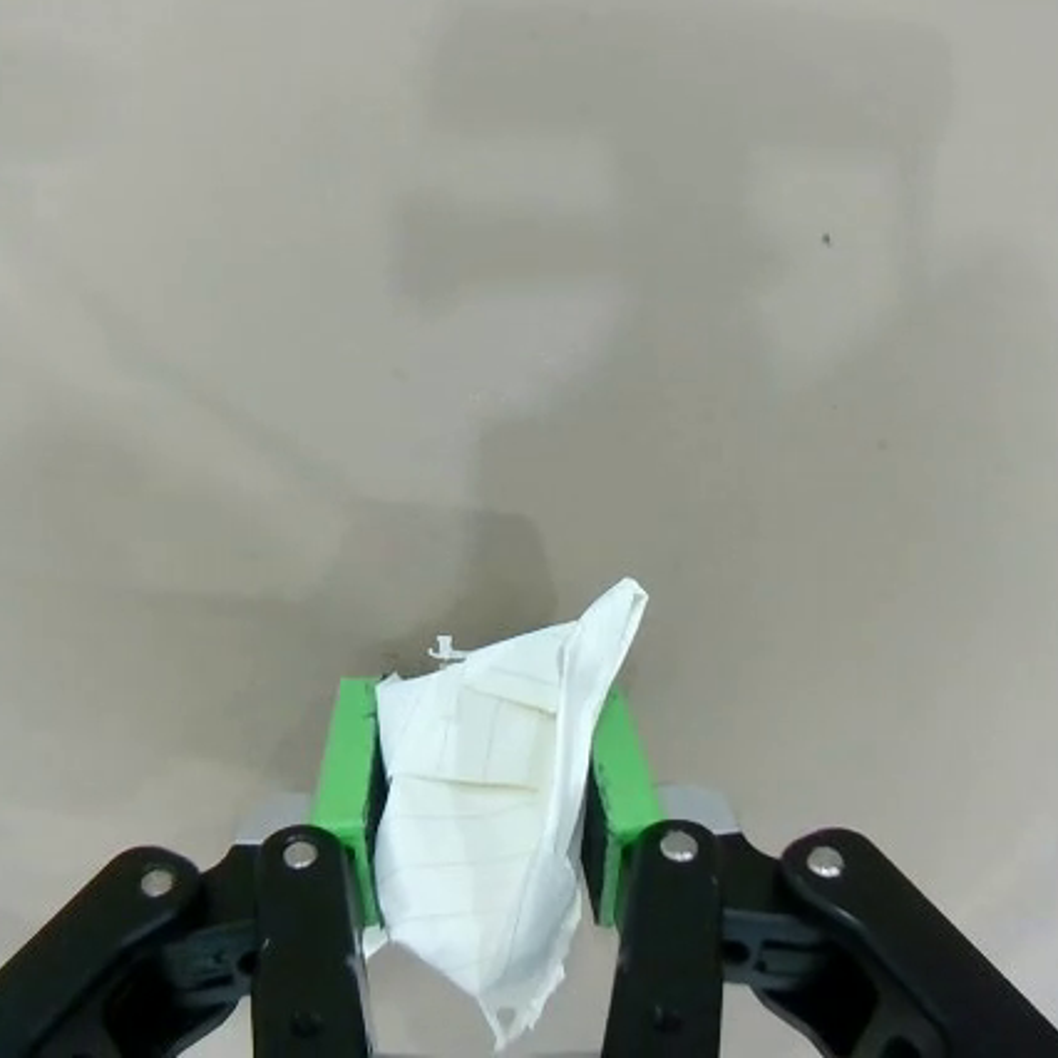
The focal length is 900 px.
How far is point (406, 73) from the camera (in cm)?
12.9
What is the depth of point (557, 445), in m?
0.141
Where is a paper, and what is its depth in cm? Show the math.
Position in the image: (485, 736)
Edge pixels: (388, 776), (578, 816)
Size in the image = √((578 − 388)² + (816 − 776)²) = 194 px
Actual size ≈ 2.7 cm
Depth = focal length × actual size / size in the image = 900 × 2.7 / 194 = 12.5 cm
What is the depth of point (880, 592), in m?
0.141
